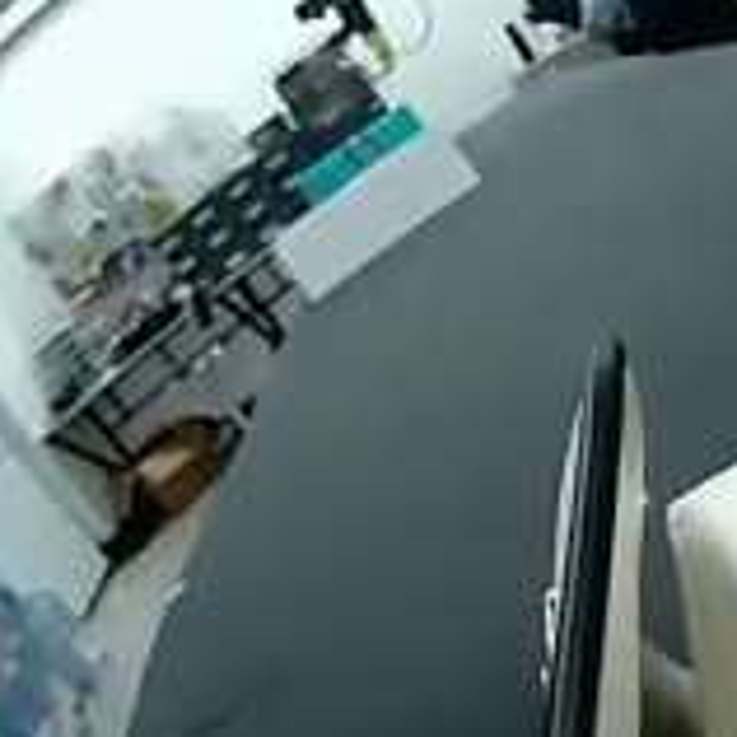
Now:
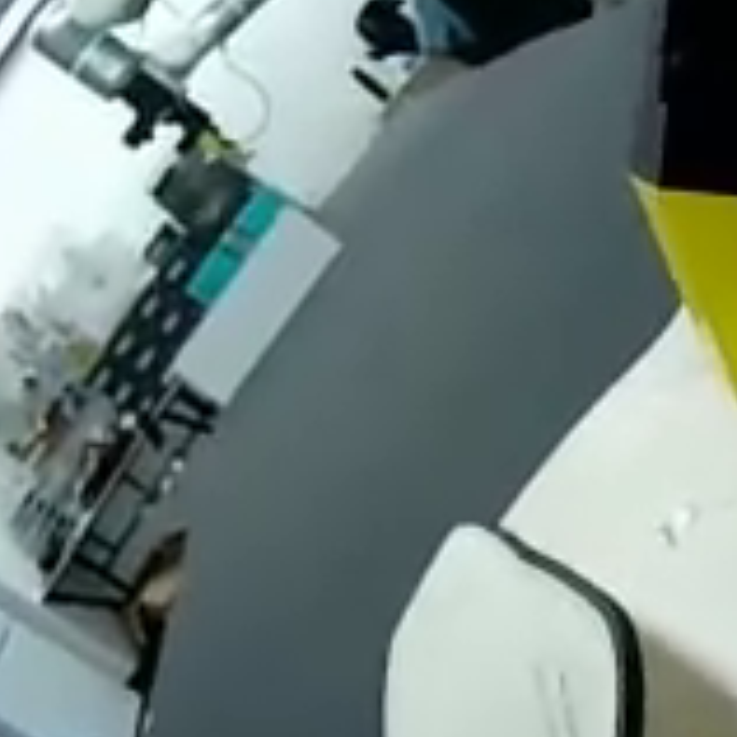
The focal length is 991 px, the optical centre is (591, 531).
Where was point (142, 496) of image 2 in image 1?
[171, 370]
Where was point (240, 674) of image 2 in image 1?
[319, 564]
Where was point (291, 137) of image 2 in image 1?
[437, 67]
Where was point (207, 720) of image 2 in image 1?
[265, 602]
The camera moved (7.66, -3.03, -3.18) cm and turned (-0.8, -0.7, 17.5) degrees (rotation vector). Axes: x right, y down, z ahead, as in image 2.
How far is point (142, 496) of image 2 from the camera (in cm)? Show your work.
In image 1: (171, 370)
Lens distortion: too large to triangulate
Depth ~ 470.1 cm
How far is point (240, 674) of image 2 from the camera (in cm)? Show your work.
In image 1: (319, 564)
Lens distortion: too large to triangulate
Depth ~ 54.6 cm
